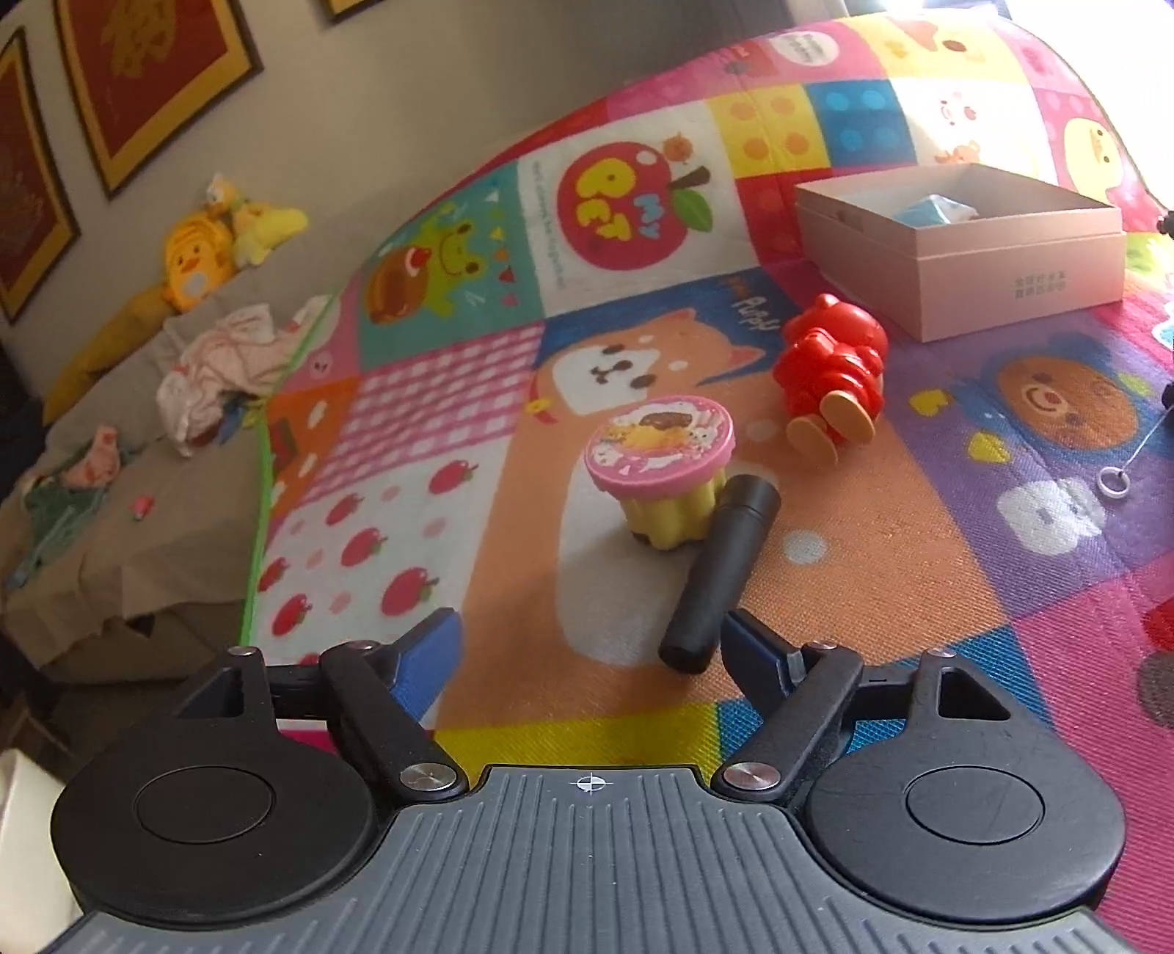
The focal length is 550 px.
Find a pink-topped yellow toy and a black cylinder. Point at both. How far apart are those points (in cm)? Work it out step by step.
Pink-topped yellow toy: pixel (662, 455), depth ≈ 19.0 cm
Black cylinder: pixel (748, 508), depth ≈ 18.3 cm
Gap across the image ≈ 3.4 cm
Depth gap = 19.0 - 18.3 = 0.7 cm
Distance = √(gap across the image² + depth gap²) = √(3.4² + 0.7²) = 3.5 cm
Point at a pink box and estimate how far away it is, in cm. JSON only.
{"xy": [1004, 253], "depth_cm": 22.6}
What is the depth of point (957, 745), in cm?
5.8
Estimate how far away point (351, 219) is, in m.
1.035
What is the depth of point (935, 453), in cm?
20.0
